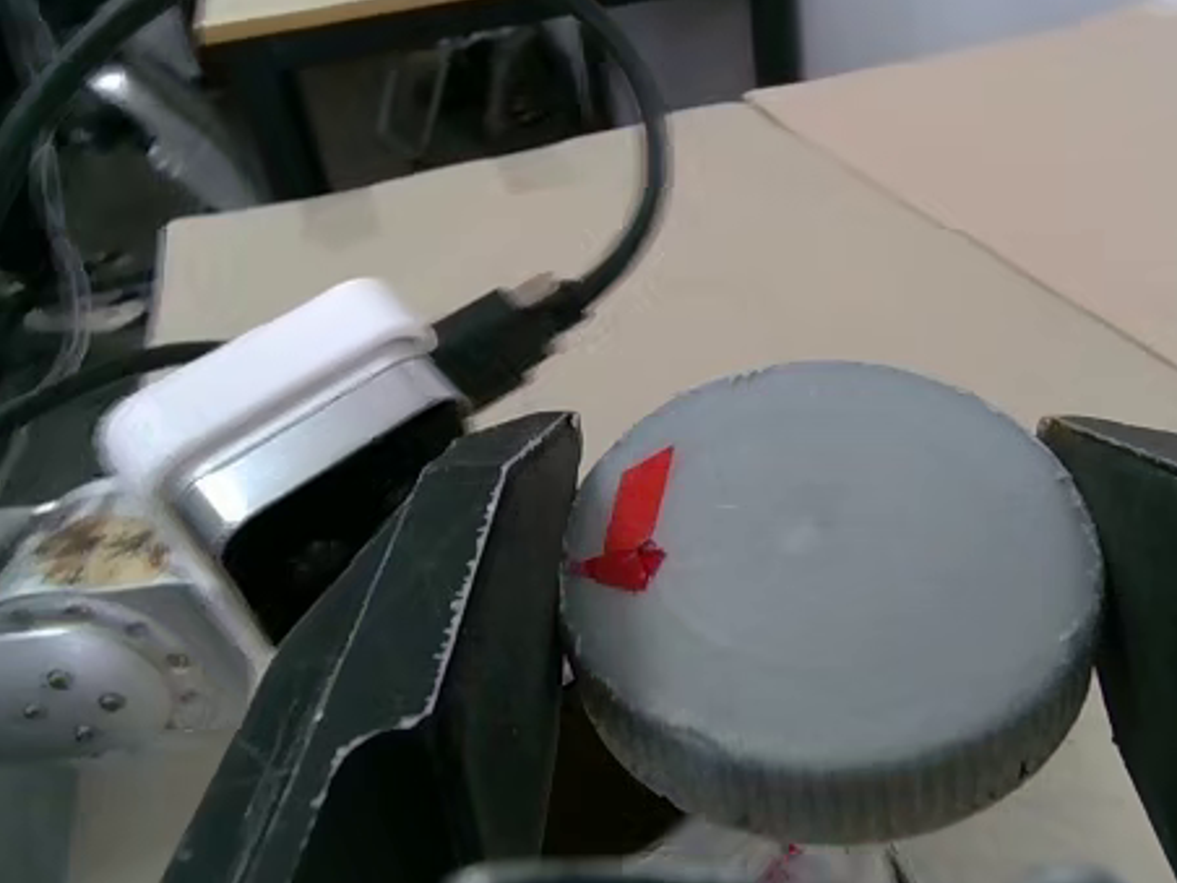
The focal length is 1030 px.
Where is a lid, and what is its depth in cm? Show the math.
Position in the image: (826, 592)
Edge pixels: (561, 602), (1100, 602)
Span in the image = 1100 - 561 = 539 px
Actual span ≈ 4.4 cm
Depth = focal length × actual span / span in the image = 1030 × 4.4 / 539 = 8.4 cm
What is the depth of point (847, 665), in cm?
7.8
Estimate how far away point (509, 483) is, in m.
0.079
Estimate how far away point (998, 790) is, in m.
0.077
